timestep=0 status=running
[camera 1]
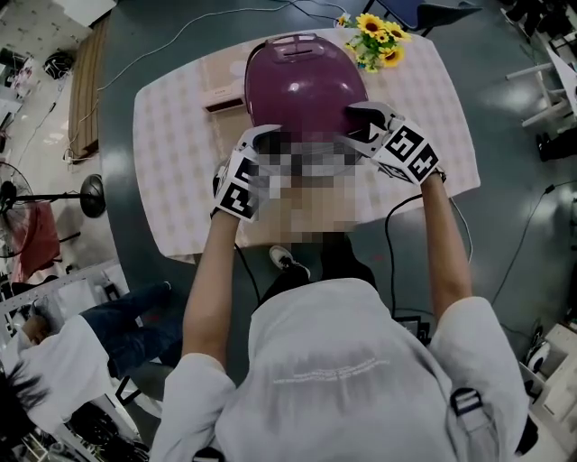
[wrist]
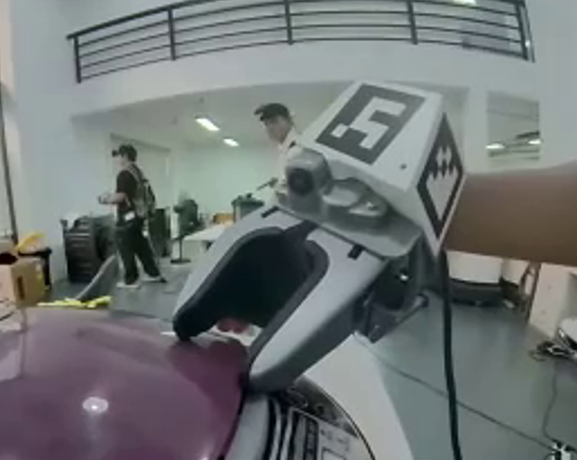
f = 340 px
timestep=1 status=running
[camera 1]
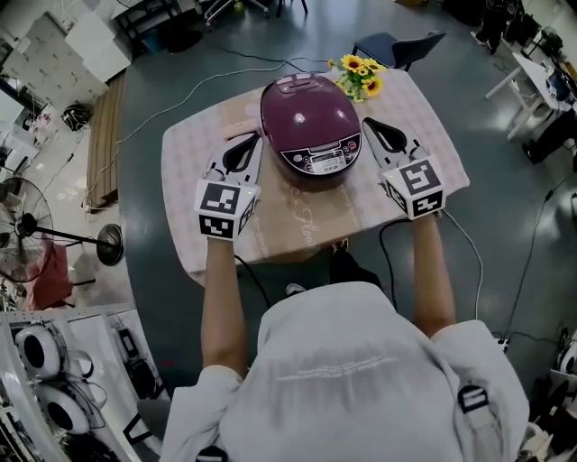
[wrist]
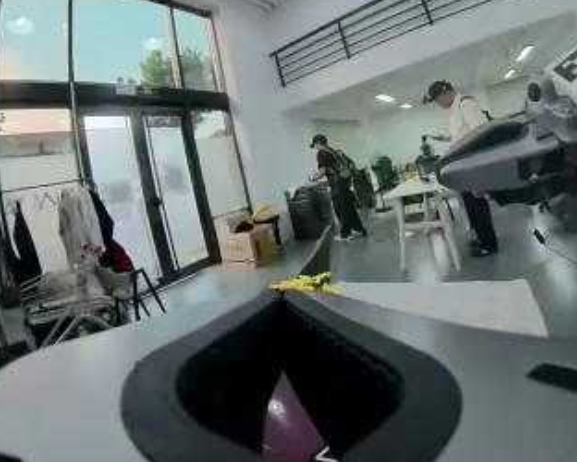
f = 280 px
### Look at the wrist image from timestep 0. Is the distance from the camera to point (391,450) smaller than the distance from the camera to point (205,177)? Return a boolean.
True

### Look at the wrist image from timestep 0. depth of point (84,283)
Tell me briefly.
Roughly 11.8 ft.

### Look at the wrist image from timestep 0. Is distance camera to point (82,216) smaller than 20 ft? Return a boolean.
True

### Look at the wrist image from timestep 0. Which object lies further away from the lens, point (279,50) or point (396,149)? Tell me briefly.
Probably point (279,50).

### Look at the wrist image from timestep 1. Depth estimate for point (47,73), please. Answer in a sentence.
I'd say 7.2 ft.

